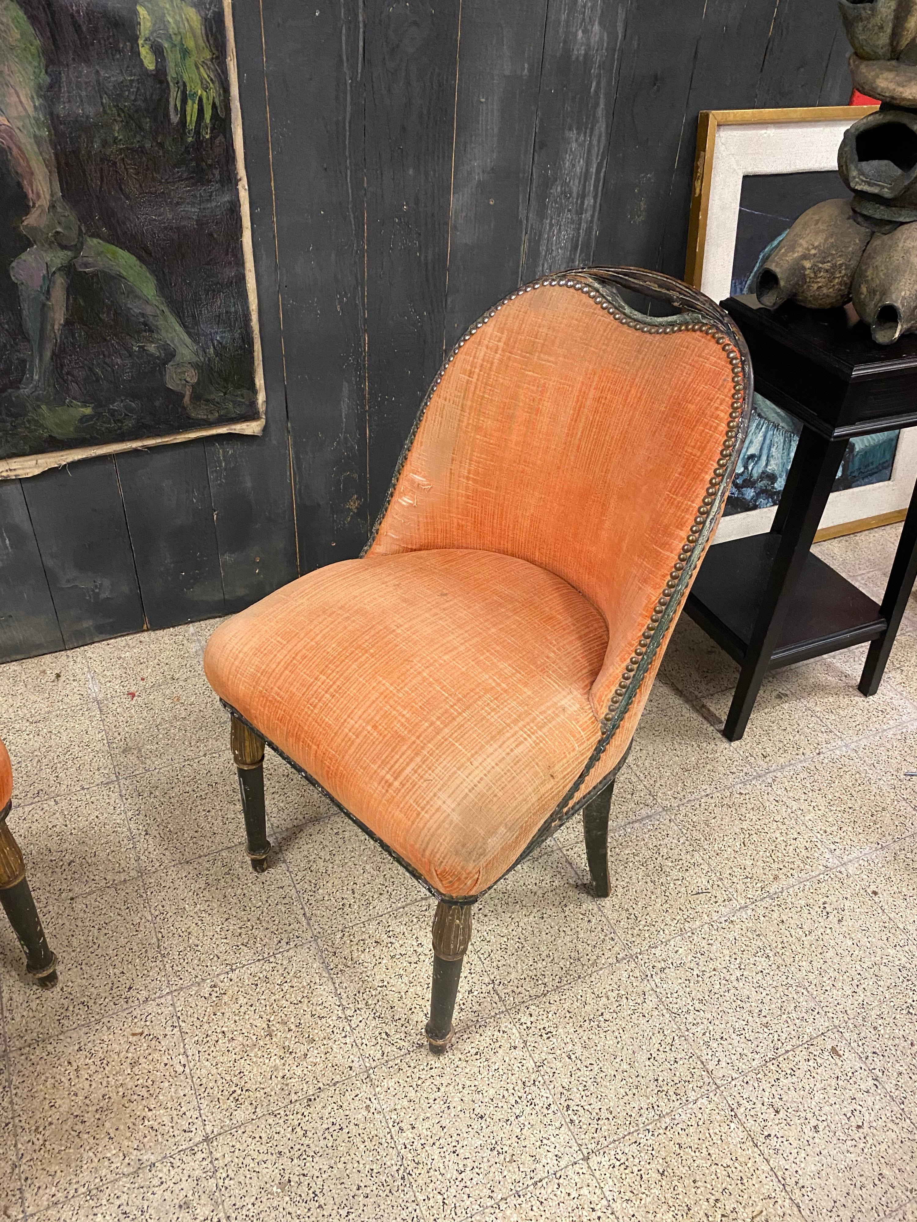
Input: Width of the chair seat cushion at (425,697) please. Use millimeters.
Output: 432 millimeters wide.
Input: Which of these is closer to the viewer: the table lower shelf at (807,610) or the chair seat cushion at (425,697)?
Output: The chair seat cushion is the nearer one.
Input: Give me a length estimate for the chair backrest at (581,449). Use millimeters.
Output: Looks like 516 millimeters.
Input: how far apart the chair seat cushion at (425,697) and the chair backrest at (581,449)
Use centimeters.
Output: Looks like 34.9 centimeters.
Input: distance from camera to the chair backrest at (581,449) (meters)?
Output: Roughly 1.524 meters from the viewpoint.
